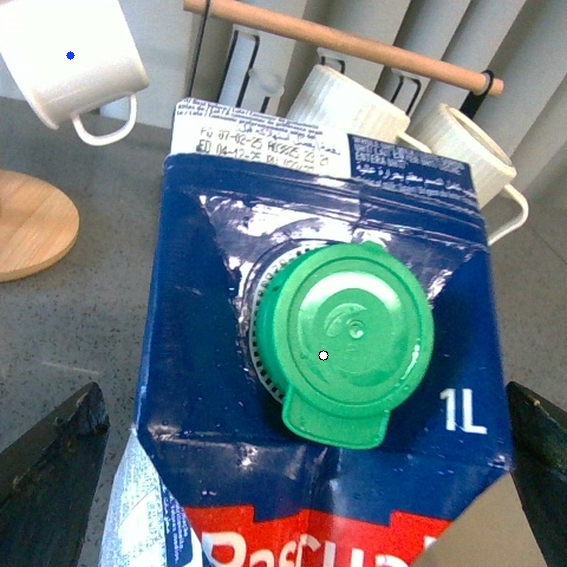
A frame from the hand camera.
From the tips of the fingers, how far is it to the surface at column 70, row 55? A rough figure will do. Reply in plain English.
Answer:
It's 24 cm.
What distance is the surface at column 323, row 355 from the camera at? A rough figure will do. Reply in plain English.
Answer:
7 cm, roughly.
